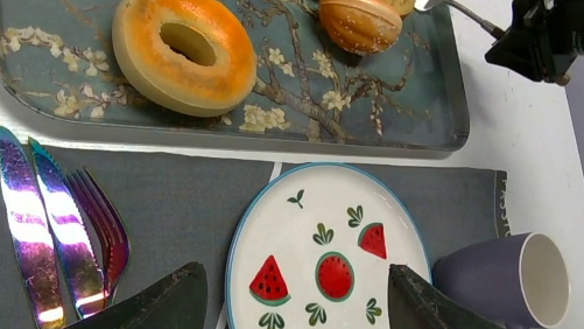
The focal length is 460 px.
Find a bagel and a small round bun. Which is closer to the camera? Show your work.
Bagel: pixel (184, 46), depth ≈ 30.9 cm
Small round bun: pixel (359, 20), depth ≈ 38.6 cm
Compare the depths: 30.9 < 38.6
Answer: bagel
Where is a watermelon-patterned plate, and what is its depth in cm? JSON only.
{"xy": [268, 236], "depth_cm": 34.3}
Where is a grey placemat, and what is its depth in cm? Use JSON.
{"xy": [157, 195], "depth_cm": 30.4}
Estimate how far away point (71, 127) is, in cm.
28.0
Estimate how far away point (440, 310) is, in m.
0.100
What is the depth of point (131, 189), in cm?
29.4
